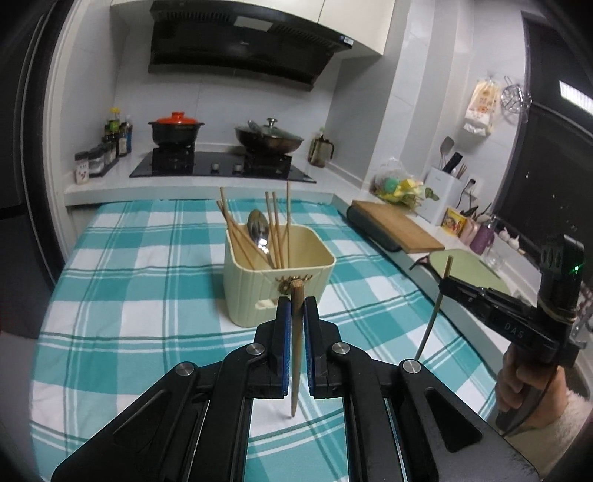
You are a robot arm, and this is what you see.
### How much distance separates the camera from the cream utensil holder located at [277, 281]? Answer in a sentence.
Along the camera's viewing axis, the cream utensil holder located at [277, 281] is 31.7 cm out.

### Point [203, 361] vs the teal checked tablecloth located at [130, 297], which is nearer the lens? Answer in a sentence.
Between point [203, 361] and the teal checked tablecloth located at [130, 297], the one closer to the camera is point [203, 361].

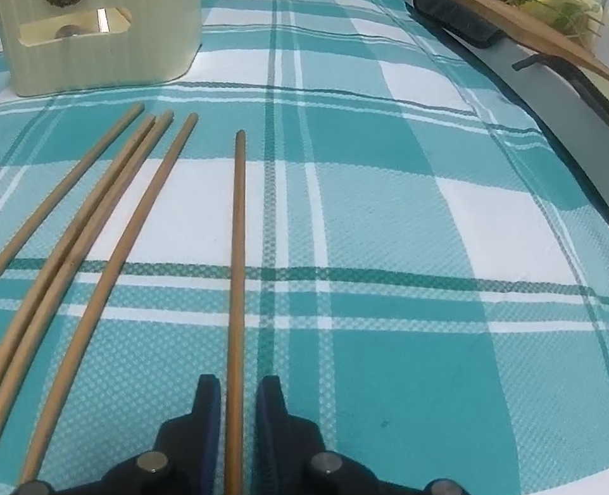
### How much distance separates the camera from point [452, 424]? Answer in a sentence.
Along the camera's viewing axis, point [452, 424] is 12.4 cm out.

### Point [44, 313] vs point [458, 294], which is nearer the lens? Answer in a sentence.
Between point [44, 313] and point [458, 294], the one closer to the camera is point [44, 313].

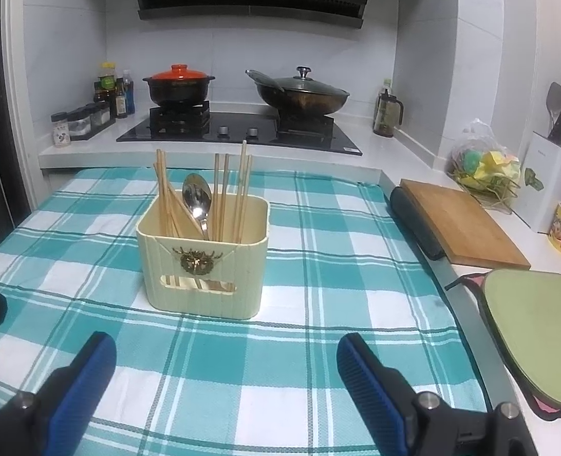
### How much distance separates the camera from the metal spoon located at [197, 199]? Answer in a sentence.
Along the camera's viewing axis, the metal spoon located at [197, 199] is 43.1 cm out.

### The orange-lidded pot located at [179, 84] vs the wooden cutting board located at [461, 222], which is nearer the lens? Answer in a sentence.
Between the orange-lidded pot located at [179, 84] and the wooden cutting board located at [461, 222], the one closer to the camera is the wooden cutting board.

